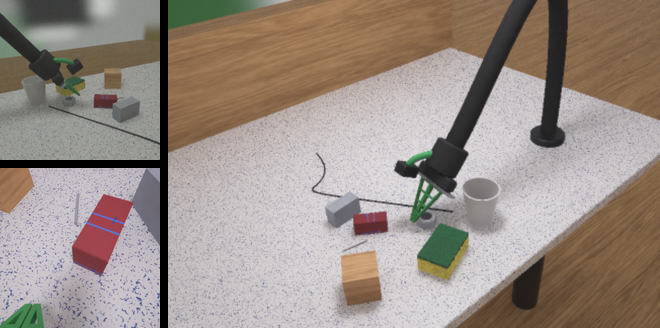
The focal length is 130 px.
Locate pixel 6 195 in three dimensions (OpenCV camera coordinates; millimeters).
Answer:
(-90, -63, 151)

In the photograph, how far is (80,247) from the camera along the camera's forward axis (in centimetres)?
10.1

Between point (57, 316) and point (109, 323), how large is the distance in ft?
0.141

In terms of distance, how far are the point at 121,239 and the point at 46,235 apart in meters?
0.084

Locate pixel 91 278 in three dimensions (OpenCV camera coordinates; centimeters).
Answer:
(1.0, 2.9, 12.3)

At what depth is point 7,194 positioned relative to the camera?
15.2 centimetres

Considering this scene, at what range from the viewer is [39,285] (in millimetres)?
119

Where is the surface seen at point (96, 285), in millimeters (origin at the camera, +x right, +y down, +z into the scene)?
(15, 34, 120)

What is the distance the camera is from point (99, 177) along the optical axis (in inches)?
7.96

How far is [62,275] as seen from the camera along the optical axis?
124mm

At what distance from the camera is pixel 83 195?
182 millimetres

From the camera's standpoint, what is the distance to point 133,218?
0.161m

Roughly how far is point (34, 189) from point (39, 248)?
0.105m

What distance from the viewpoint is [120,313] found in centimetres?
10.9

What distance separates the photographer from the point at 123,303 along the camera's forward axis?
113 millimetres
